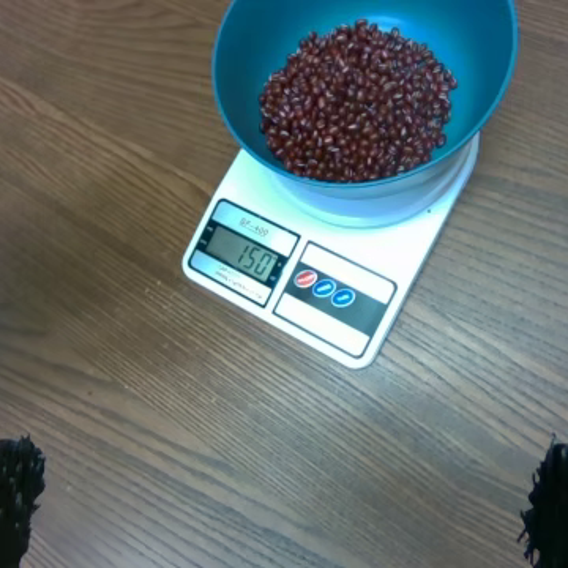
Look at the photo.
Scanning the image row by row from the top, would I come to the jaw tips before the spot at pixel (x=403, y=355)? No.
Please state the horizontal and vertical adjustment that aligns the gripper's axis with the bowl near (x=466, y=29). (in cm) It's 10.3 cm right and 8.3 cm up in the gripper's frame.
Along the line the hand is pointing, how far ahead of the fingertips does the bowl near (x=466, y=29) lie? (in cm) About 27.1 cm, forward only.
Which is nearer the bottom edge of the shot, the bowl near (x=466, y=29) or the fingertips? The fingertips are closer to the bottom edge than the bowl near (x=466, y=29).
